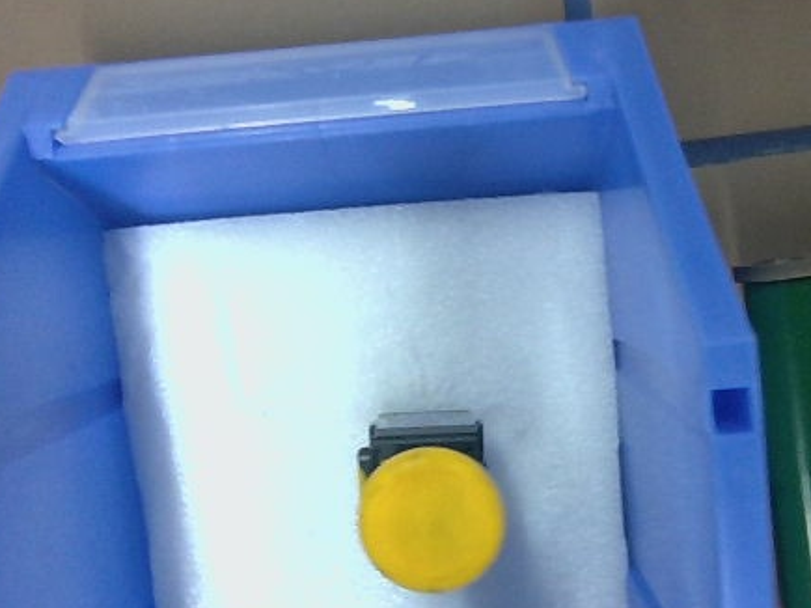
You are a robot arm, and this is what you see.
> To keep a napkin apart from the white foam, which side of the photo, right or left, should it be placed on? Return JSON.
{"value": "right"}
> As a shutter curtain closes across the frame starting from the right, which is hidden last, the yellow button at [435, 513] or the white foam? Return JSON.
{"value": "the white foam"}
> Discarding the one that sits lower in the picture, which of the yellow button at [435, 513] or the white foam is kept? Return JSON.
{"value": "the white foam"}
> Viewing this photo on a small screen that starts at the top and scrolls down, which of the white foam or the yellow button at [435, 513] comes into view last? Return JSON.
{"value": "the yellow button"}
